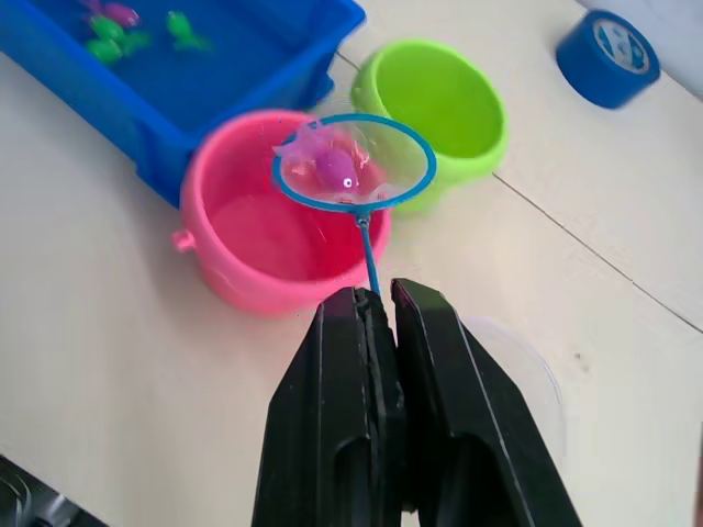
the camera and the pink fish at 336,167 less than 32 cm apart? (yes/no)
yes
